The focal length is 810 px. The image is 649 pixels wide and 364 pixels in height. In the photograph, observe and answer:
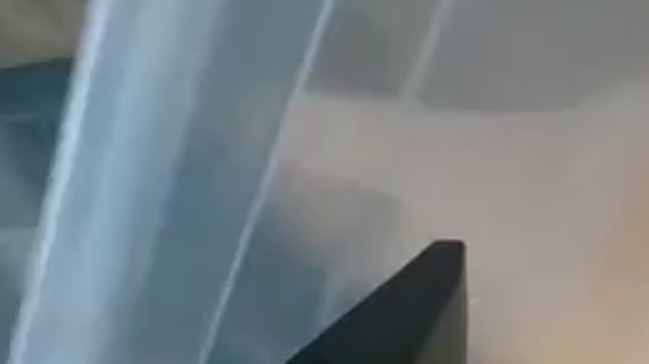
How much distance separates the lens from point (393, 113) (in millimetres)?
238

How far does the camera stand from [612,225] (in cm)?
19.8

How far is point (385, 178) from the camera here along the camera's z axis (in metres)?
0.244

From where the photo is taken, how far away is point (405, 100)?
0.234 meters

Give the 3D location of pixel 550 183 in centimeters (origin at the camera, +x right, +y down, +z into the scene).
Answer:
(6.0, 0.0, 20.8)

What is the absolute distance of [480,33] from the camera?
0.699ft

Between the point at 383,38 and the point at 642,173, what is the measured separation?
0.086 meters

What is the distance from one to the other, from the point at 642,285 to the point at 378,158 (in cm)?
8.7

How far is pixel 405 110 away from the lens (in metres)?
0.235

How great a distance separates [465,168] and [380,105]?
3.4 cm

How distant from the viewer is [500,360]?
228mm

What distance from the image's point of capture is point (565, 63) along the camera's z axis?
0.651ft

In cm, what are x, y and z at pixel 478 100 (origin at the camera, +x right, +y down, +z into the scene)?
(4.2, -2.2, 21.8)

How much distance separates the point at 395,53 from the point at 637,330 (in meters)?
0.102

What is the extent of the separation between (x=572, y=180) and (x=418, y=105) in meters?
0.051

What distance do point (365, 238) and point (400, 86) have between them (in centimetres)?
5.0

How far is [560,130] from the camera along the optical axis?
20.3cm

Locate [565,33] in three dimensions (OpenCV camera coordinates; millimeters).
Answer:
(61, -38, 197)
